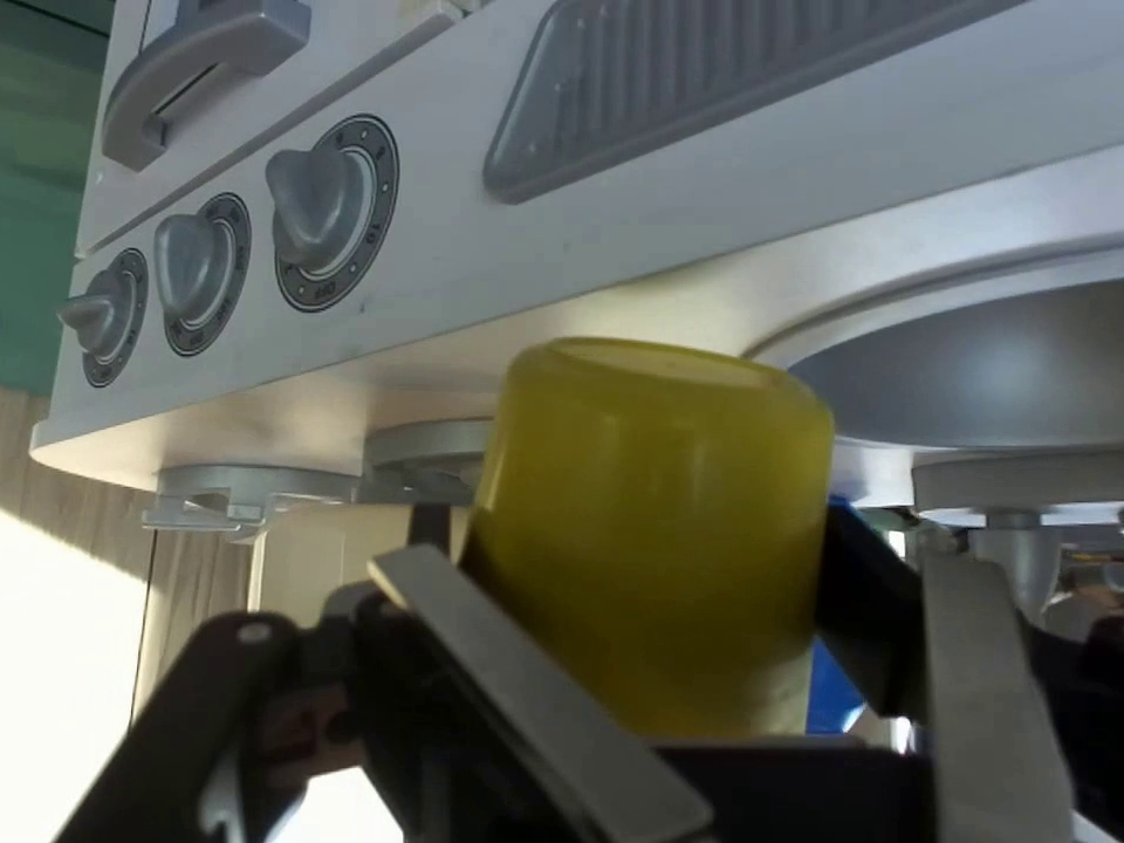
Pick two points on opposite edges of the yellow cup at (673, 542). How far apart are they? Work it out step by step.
Real span ≈ 5.3 cm
Opposite edges: (471, 523), (818, 556)
Span in the image = √((818 - 471)² + (556 - 523)²) = 349 px
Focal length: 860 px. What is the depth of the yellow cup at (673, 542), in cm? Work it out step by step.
Distance = focal length · real span / span in the image = 860 · 5.3 / 349 = 13.1 cm
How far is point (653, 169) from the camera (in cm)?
16.1
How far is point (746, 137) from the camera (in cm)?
14.9
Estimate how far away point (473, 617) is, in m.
0.11
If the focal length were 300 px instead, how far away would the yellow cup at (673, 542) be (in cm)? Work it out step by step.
Distance = focal length · real span / span in the image = 300 · 5.3 / 349 = 4.6 cm
